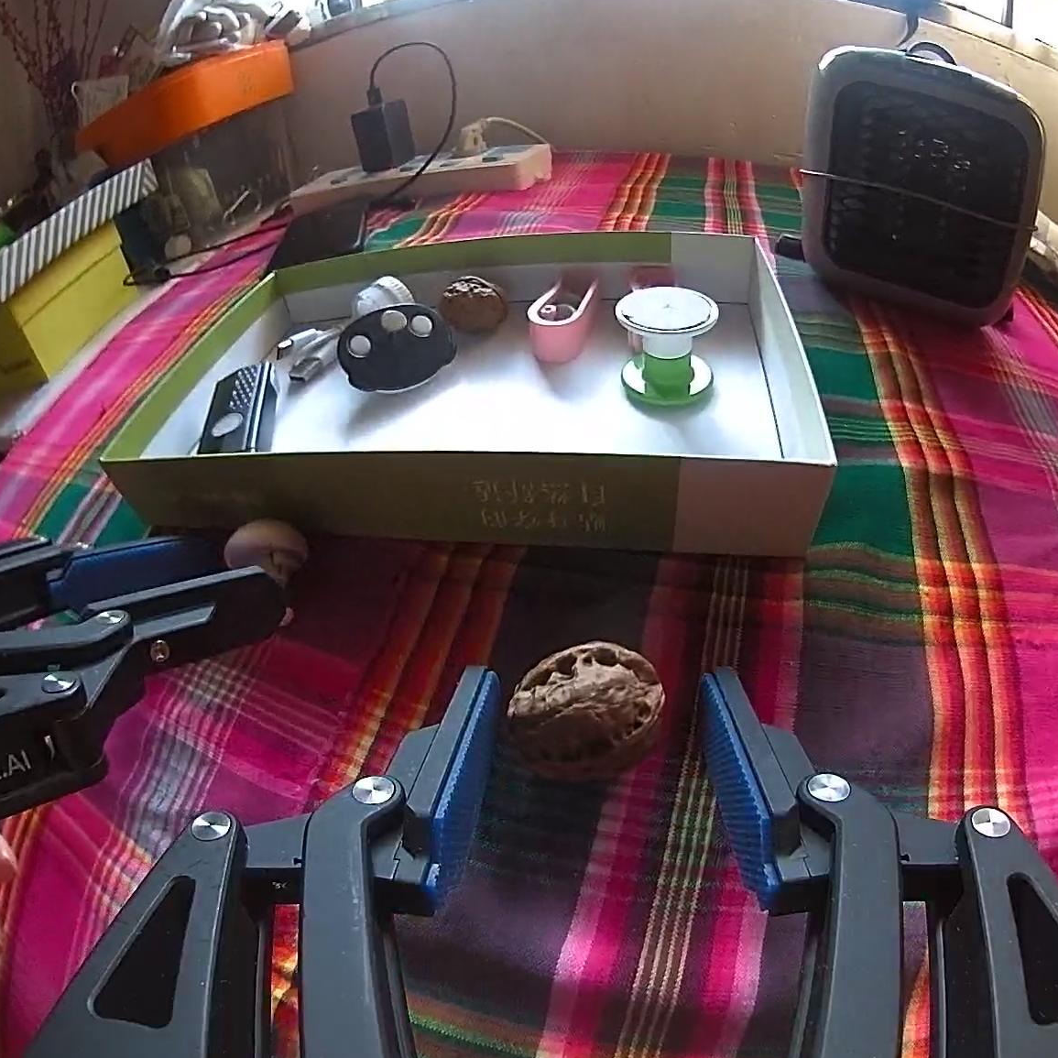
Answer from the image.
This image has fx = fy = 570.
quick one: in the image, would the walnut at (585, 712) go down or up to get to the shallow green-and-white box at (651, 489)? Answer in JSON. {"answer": "up"}
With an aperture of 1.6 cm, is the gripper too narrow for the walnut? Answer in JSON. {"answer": true}
